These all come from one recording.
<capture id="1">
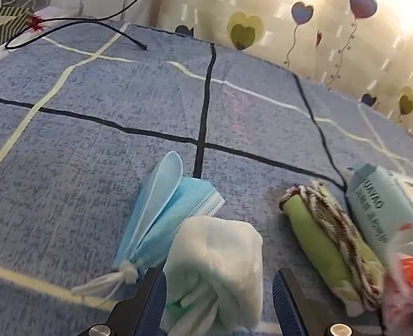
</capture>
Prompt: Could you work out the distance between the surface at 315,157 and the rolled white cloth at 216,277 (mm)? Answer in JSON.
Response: {"value_mm": 240}

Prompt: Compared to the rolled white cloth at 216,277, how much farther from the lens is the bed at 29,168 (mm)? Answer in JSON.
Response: {"value_mm": 64}

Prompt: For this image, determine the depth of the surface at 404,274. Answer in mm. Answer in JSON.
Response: {"value_mm": 103}

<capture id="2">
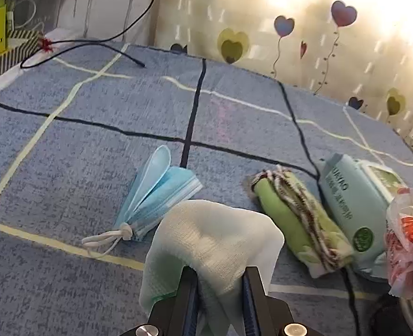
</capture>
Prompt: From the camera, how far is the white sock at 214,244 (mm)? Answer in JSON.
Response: {"value_mm": 116}

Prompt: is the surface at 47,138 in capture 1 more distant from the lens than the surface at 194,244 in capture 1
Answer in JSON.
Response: {"value": true}

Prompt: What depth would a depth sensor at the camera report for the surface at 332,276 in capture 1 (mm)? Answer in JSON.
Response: {"value_mm": 185}

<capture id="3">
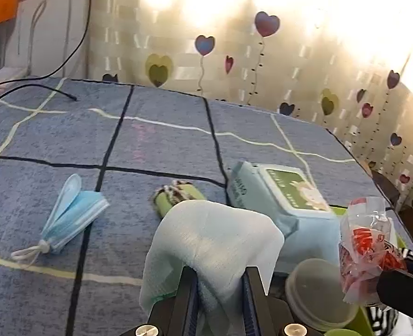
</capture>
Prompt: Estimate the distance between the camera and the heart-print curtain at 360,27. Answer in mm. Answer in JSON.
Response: {"value_mm": 635}

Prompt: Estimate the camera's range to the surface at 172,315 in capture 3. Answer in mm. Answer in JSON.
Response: {"value_mm": 83}

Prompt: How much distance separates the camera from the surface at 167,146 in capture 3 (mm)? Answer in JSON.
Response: {"value_mm": 440}

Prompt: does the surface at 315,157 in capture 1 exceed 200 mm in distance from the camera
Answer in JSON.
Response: {"value": true}

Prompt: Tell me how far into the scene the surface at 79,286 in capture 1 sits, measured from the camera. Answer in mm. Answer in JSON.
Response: {"value_mm": 143}

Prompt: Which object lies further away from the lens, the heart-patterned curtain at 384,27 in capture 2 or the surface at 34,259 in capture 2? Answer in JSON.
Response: {"value": "heart-patterned curtain at 384,27 in capture 2"}

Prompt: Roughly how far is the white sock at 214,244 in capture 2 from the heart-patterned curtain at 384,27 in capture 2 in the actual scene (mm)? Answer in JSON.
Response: {"value_mm": 692}

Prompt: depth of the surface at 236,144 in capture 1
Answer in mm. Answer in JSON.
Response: {"value_mm": 287}

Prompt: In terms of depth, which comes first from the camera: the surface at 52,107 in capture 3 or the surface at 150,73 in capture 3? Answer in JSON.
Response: {"value": "surface at 52,107 in capture 3"}

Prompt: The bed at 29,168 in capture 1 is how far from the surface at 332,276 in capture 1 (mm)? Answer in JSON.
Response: {"value_mm": 239}

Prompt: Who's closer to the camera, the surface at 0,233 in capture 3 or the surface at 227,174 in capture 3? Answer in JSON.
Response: {"value": "surface at 0,233 in capture 3"}

